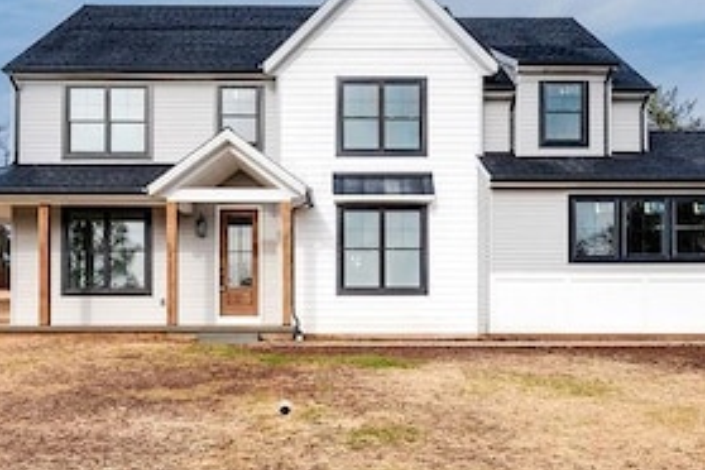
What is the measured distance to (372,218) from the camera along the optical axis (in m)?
17.8

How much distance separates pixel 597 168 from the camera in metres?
18.3

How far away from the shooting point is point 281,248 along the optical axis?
17.2 meters

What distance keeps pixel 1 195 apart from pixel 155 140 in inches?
156

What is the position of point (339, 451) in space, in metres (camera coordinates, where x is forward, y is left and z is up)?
(6.75, 0.12, -1.98)

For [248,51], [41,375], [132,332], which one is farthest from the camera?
[248,51]

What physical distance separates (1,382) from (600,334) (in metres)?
12.9

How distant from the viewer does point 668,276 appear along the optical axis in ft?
58.5

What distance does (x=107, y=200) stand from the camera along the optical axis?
56.3ft

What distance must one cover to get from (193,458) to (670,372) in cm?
858

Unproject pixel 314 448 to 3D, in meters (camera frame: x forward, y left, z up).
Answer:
(6.84, 0.36, -1.98)

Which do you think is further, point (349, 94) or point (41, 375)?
point (349, 94)

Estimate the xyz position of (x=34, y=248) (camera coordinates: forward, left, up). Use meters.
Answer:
(18.36, 7.78, -0.38)

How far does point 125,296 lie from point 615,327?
38.2 ft

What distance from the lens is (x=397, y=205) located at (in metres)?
17.8

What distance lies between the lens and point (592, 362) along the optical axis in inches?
521

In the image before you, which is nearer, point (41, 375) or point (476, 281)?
point (41, 375)

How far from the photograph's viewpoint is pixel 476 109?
18.2 metres

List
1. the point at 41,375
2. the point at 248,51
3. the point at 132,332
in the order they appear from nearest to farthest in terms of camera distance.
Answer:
the point at 41,375, the point at 132,332, the point at 248,51

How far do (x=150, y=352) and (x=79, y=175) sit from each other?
6046mm

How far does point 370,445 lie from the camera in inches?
273

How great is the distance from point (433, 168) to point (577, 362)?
648 centimetres

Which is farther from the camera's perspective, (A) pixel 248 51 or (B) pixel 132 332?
(A) pixel 248 51
